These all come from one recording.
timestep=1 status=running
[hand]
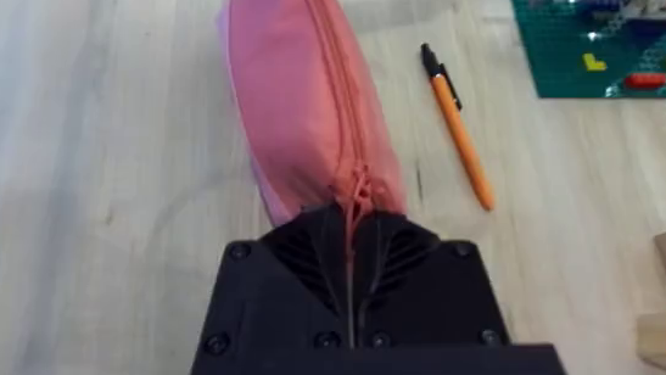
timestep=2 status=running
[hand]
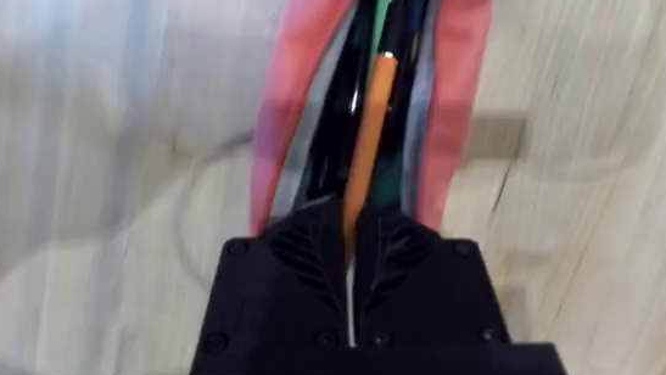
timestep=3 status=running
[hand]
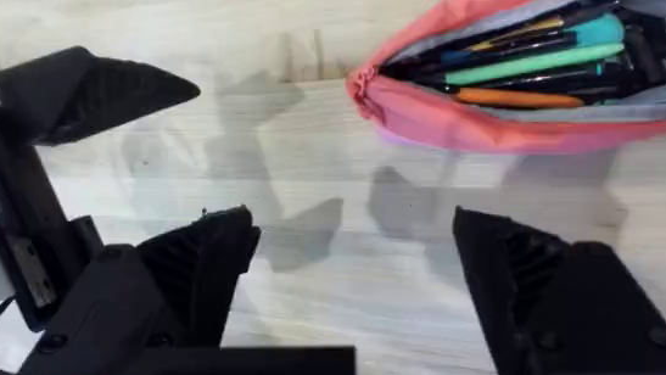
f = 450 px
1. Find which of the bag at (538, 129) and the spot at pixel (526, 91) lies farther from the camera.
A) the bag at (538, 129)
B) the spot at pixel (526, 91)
B)
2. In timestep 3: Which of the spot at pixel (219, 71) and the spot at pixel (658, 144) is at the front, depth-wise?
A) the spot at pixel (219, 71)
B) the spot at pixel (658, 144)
B)
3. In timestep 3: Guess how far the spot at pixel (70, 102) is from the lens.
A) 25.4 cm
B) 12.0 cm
A)
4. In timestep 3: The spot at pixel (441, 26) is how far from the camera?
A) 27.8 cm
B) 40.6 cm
A)
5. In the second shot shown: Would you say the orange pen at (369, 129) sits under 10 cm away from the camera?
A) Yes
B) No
B)
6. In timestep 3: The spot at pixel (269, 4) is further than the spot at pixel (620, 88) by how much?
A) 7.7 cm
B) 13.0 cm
B)
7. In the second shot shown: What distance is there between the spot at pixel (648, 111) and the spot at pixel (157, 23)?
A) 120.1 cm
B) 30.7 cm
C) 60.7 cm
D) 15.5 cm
B)
